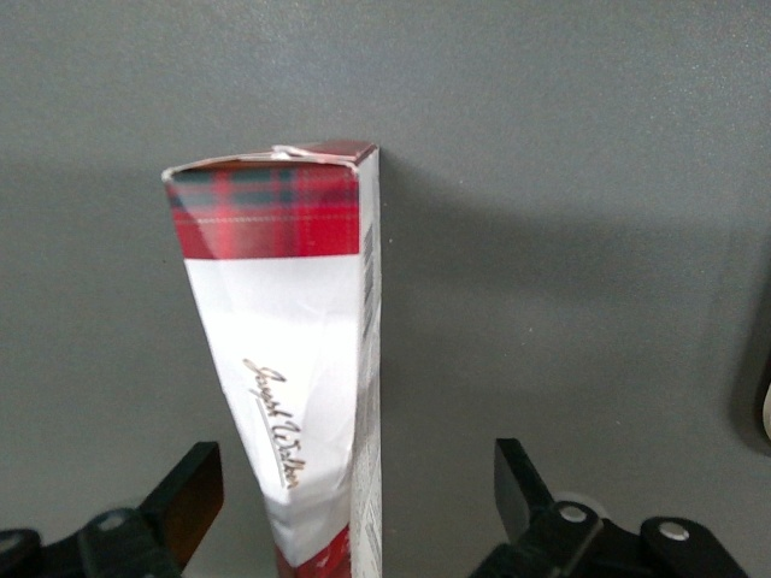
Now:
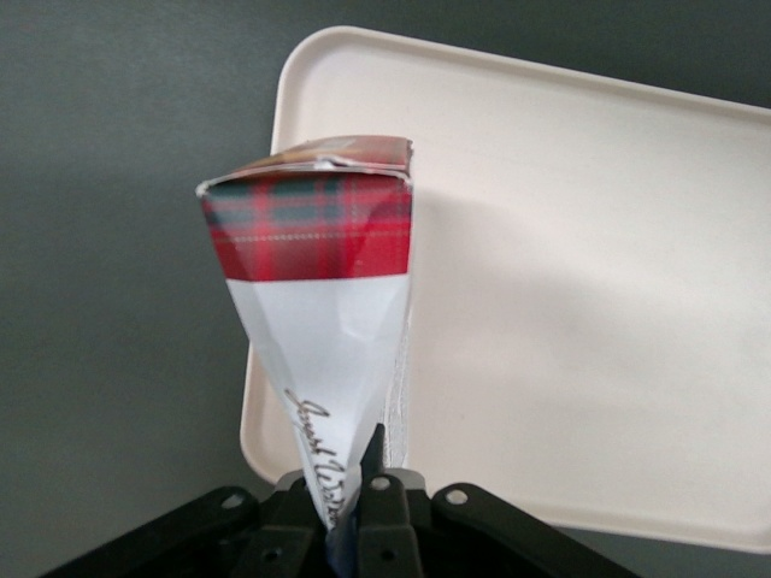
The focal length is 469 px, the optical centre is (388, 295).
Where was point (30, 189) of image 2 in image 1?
[491, 90]
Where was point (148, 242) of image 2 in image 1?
[656, 148]
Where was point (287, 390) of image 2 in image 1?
moved
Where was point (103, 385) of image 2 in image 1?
[562, 361]
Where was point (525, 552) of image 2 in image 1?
on the gripper
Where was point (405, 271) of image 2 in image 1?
moved
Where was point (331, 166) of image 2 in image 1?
moved
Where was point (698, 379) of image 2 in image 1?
out of view
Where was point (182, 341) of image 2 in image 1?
[684, 289]
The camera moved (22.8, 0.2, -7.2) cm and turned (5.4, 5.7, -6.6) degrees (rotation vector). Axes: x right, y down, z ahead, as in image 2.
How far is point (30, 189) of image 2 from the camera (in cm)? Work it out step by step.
Match in image 1: (491, 90)
Lens distortion: small
Without the rotation = (491, 90) rotated by (-5.4, -5.7, 6.6) degrees = (459, 154)
Shift in x = 459 - 30 = 429 px
Pixels from centre = 459 - 388 = 71 px
Depth = (focal length × move right - pixels from centre × move ahead) / shift = (469 × 22.8 - 71 × (-7.2)) / 429 = (10693.2 - (-511.2)) / 429 = 11204.4 / 429 = 26.1 cm
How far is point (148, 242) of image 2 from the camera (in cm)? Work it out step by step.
Match in image 1: (656, 148)
Lens distortion: small
Without the rotation = (656, 148) rotated by (-5.4, -5.7, 6.6) degrees = (604, 228)
Shift in x = 604 - 148 = 456 px
Pixels from centre = 604 - 388 = 216 px
Depth = (focal length × move right - pixels from centre × move ahead) / shift = (469 × 22.8 - 216 × (-7.2)) / 456 = (10693.2 - (-1555.2)) / 456 = 12248.4 / 456 = 26.9 cm
